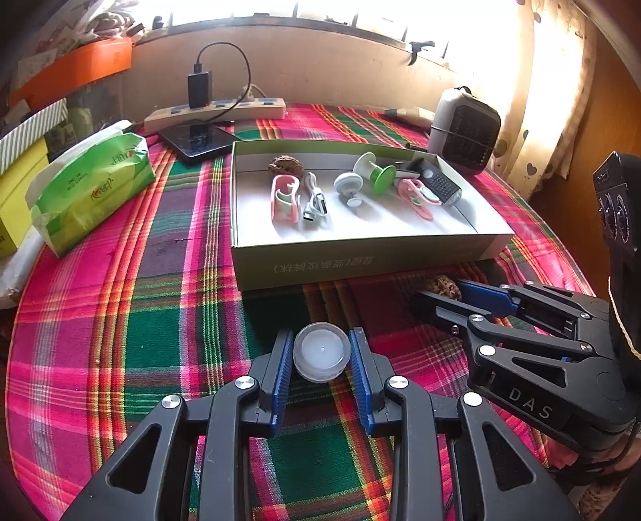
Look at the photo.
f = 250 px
Prompt: Which is farther from the spot the photo was taken from, the phone at (x=197, y=138) or the open cardboard box at (x=361, y=260)? Use a full sentence.
Response: Out of the phone at (x=197, y=138) and the open cardboard box at (x=361, y=260), the one further from the camera is the phone.

Prompt: What's the z-distance of the power strip at (x=216, y=111) from the camera? Round it. Use a full sentence.
Response: The power strip at (x=216, y=111) lies at roughly 32 centimeters from the camera.

Prompt: How far is the spot at (x=150, y=222) from the power strip at (x=216, y=111)? Round it. Use a full sentence.
Response: The estimated distance from the power strip at (x=216, y=111) to the spot at (x=150, y=222) is 27 centimeters.

Prompt: Quick check: how far is the round translucent cap at (x=321, y=352) from the phone at (x=197, y=138)? Round it. Use a full sentence.
Response: The 3D distance between the round translucent cap at (x=321, y=352) and the phone at (x=197, y=138) comes to 30 centimeters.

Prompt: Which is the more distant of the green spool at (x=377, y=170) and the spot at (x=249, y=363)? Use a full sentence.
Response: Depth comparison of the green spool at (x=377, y=170) and the spot at (x=249, y=363): the farther is the green spool at (x=377, y=170).

Prompt: Nearer to camera: the spot at (x=432, y=229), or the spot at (x=150, y=222)? Use a full sentence.
Response: Comparing the spot at (x=432, y=229) and the spot at (x=150, y=222), the smaller distance from the camera belongs to the spot at (x=150, y=222).

Prompt: Looking at this photo, would you say the spot at (x=466, y=179) is nearer to the camera than the round translucent cap at (x=321, y=352)? Reply YES or NO.
Response: NO

Prompt: I'd like the distance from the camera to the spot at (x=336, y=355). Round it. Use a full sentence.
Response: The depth of the spot at (x=336, y=355) is 11 centimeters.

